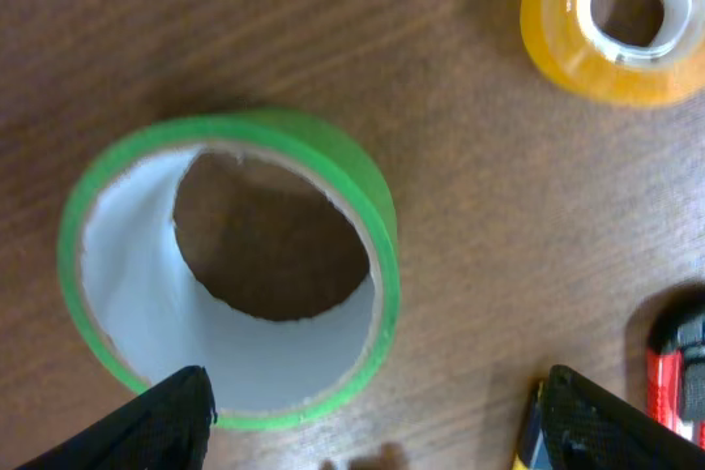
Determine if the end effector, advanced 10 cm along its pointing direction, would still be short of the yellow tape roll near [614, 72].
No.
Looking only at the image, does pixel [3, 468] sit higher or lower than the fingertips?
Lower.
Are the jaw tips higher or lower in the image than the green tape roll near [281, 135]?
Lower.
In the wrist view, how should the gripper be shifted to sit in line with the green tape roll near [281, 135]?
Left by 2.2 cm; up by 5.0 cm.
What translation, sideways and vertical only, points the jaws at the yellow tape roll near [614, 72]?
Right by 6.7 cm; up by 6.1 cm.
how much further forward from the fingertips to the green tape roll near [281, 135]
2.7 cm.
